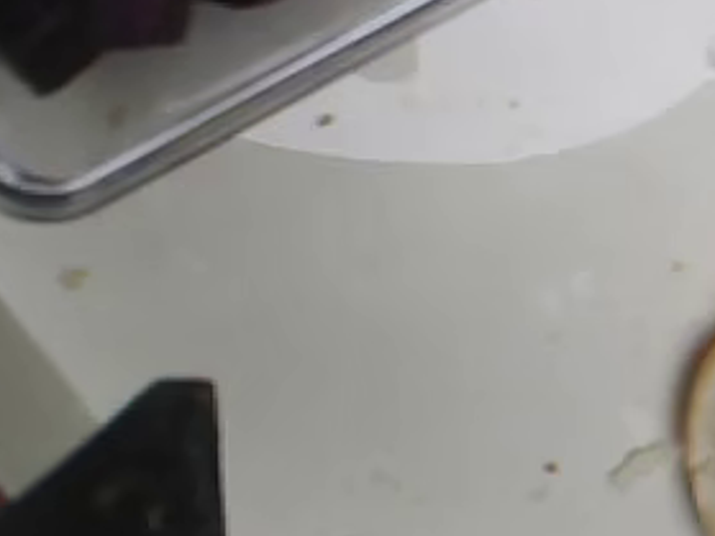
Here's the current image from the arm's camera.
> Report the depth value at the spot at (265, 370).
About 20.3cm from the camera.
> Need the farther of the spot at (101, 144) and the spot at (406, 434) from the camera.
The spot at (406, 434) is farther.
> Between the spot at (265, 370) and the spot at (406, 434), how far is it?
It's about 2.7cm.
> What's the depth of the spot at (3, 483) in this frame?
Its depth is about 20.0cm.
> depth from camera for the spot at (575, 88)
About 19.3cm.
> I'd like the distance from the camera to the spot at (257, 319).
That's 19.8cm.
